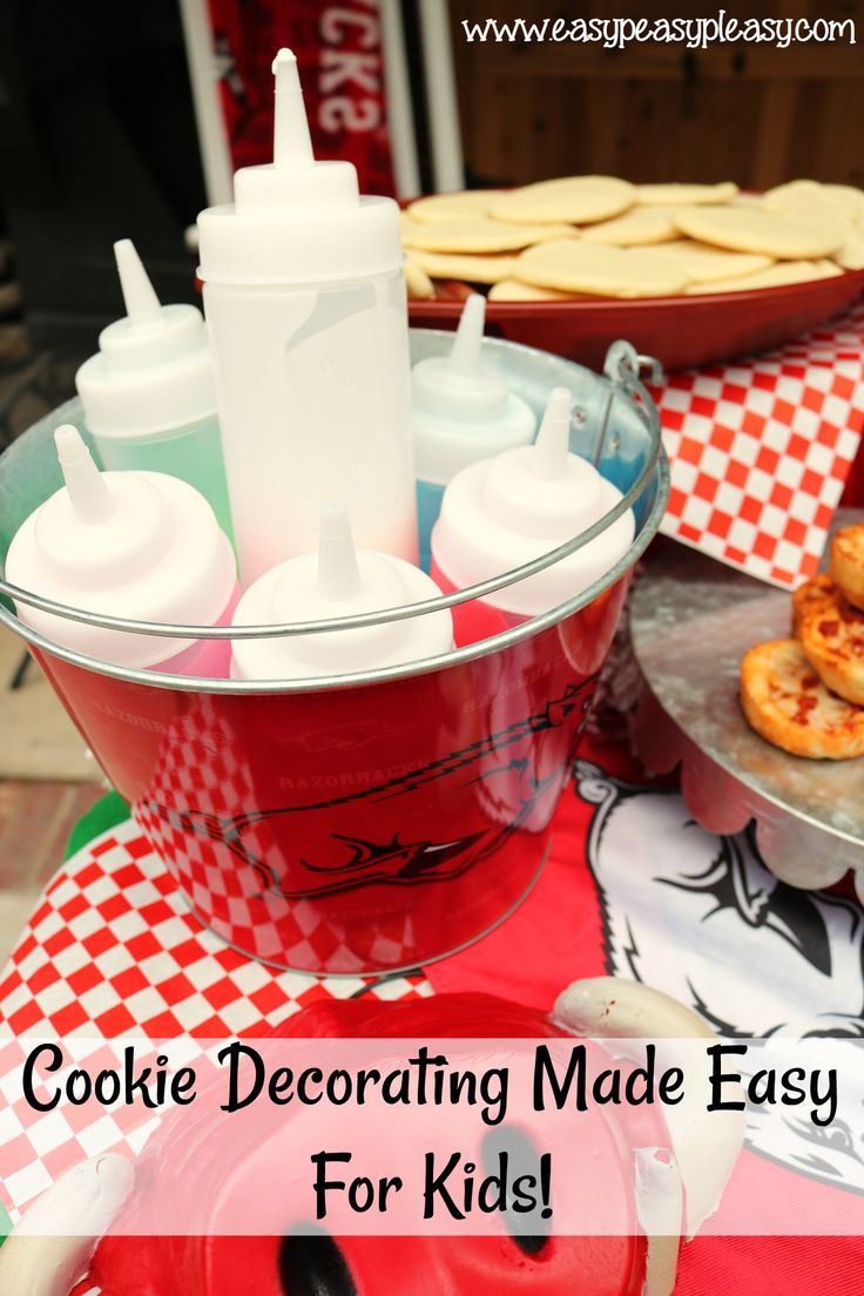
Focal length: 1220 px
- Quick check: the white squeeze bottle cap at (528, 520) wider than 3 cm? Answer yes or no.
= yes
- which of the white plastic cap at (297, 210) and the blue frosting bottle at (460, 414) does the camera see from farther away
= blue frosting bottle
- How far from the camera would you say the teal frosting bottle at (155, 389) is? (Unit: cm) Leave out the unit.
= 41.0
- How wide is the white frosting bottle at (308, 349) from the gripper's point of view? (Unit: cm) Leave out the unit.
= 5.8
